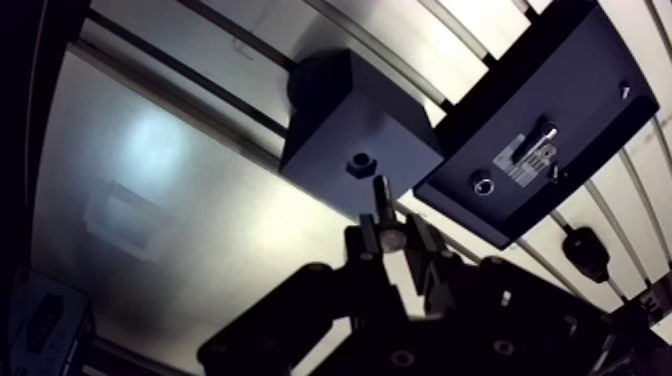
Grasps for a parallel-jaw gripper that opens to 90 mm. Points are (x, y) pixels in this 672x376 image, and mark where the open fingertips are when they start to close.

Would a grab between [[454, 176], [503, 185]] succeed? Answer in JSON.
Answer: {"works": true}

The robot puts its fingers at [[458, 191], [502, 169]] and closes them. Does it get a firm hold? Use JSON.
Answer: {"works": false, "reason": "blocked"}

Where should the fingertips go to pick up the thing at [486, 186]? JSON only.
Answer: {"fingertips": [[461, 162], [497, 197]]}

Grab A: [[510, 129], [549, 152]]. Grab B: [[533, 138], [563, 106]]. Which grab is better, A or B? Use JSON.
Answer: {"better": "A", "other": "finger_hits_object"}

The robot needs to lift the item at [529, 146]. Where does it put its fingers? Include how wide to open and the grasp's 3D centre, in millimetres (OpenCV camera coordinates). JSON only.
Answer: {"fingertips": [[520, 132], [539, 150]], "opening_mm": 30, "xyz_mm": [174, -42, 284]}

